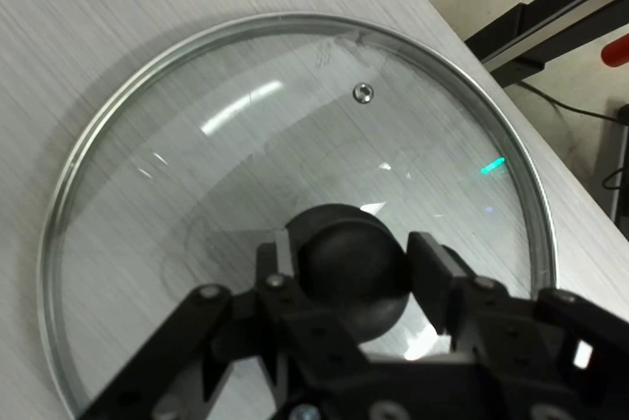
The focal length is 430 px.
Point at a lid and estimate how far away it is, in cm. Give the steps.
Position in the image: (298, 111)
Endpoints: (41, 248), (509, 124)
Apparent size = √((509 − 41)² + (248 − 124)²) = 484 px
True size ≈ 24.4 cm
Distance = focal length × true size / apparent size = 430 × 24.4 / 484 = 21.7 cm
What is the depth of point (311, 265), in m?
0.164
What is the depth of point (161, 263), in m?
0.210
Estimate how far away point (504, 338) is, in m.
0.096
